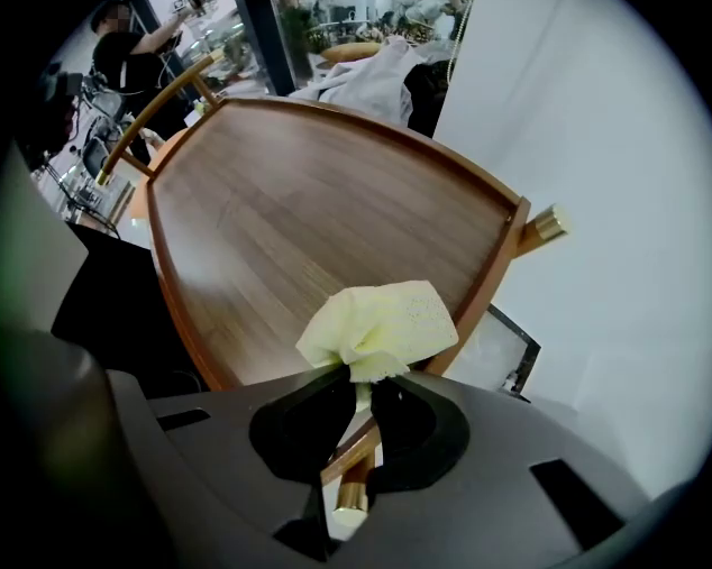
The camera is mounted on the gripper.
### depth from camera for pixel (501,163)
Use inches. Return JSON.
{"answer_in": 8.4}

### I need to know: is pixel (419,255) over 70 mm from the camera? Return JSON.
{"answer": true}

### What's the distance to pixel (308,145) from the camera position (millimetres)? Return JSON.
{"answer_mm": 158}

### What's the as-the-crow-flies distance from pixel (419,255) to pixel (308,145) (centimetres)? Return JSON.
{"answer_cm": 17.5}

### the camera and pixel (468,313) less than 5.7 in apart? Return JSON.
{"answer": true}

